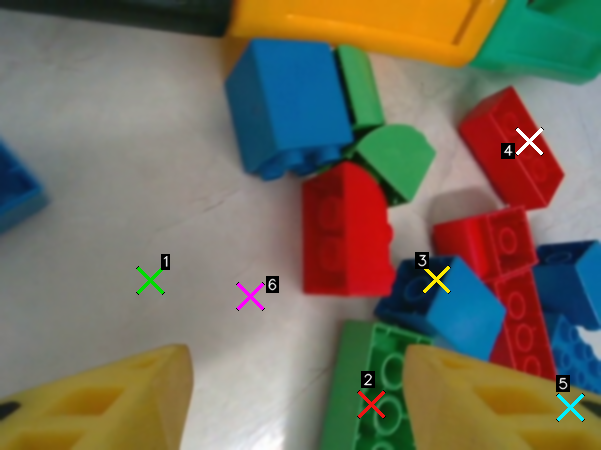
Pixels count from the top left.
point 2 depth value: 0.135 metres
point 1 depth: 0.125 metres
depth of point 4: 0.205 metres
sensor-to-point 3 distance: 0.157 metres
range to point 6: 0.141 metres
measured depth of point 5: 0.061 metres
